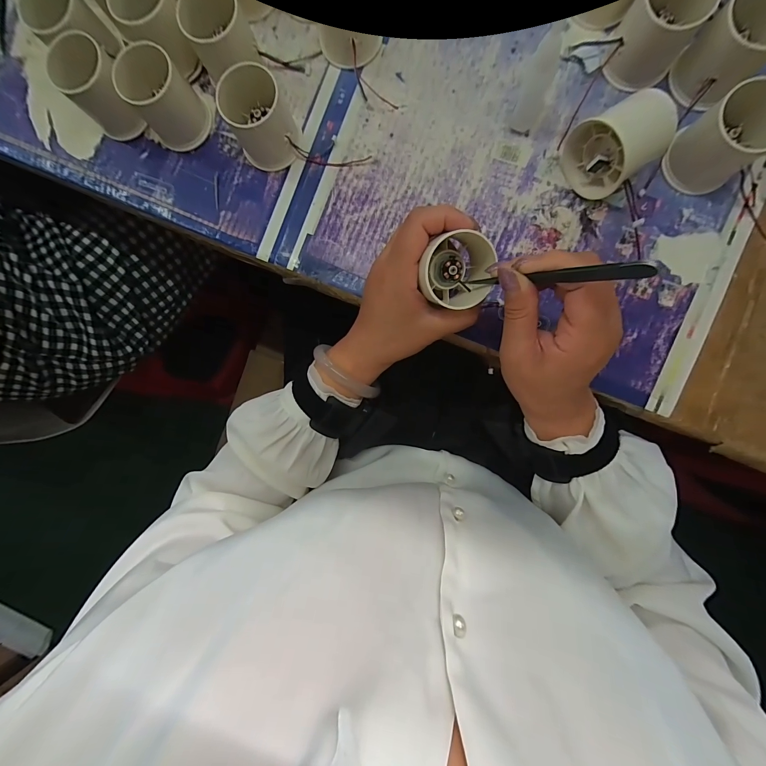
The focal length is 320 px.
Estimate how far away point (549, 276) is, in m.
0.188
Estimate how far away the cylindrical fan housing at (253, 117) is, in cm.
28.0
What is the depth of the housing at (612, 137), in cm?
25.4
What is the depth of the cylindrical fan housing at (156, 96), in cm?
28.5
